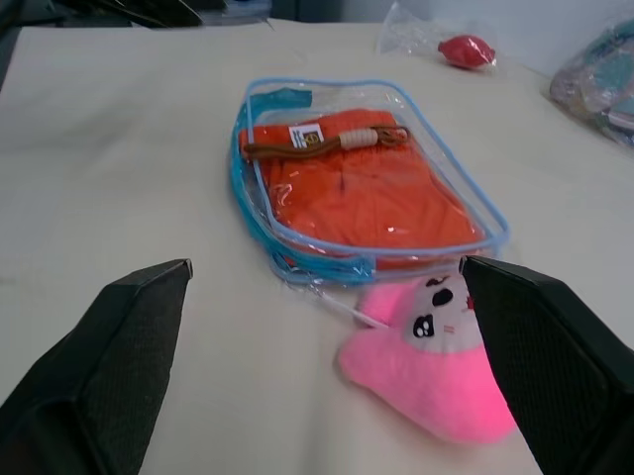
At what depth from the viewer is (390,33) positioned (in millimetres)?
731

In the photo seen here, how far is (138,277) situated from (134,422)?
27 mm

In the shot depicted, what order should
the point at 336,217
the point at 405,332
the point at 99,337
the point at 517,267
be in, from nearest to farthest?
1. the point at 99,337
2. the point at 517,267
3. the point at 405,332
4. the point at 336,217

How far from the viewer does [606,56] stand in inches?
20.70

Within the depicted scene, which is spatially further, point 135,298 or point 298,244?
point 298,244

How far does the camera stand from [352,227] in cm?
26.6

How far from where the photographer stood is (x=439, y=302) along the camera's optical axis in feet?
0.656

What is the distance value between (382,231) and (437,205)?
0.058 meters

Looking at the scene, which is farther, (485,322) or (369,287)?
(369,287)

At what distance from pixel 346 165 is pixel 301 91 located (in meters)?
0.124

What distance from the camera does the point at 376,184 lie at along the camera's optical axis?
304 mm

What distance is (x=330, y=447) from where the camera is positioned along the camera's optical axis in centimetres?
18.3

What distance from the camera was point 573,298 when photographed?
2.74 inches

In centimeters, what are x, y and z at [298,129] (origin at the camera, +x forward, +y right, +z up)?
(34.4, -1.0, 9.5)

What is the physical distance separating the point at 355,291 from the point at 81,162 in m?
0.262

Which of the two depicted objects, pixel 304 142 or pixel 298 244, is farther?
pixel 304 142

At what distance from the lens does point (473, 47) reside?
2.078 ft

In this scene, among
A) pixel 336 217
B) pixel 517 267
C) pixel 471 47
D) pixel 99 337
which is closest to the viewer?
pixel 99 337

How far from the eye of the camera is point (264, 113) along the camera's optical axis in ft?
1.263

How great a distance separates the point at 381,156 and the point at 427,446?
0.226 metres

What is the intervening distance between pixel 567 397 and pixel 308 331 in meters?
0.177

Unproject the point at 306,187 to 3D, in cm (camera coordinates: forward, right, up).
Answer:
(28.8, -0.3, 3.6)

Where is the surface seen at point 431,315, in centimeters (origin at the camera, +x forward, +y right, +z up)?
(19.6, 6.1, -4.0)
